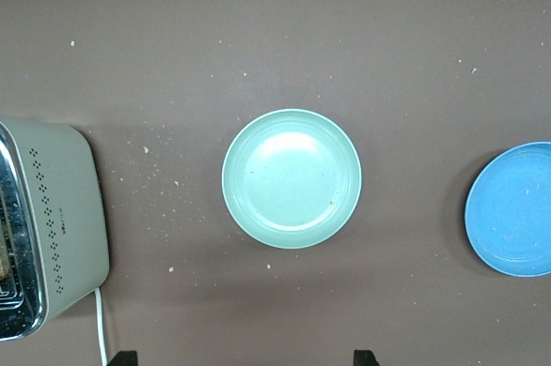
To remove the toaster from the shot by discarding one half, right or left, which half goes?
left

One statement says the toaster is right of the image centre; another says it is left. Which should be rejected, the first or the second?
the first

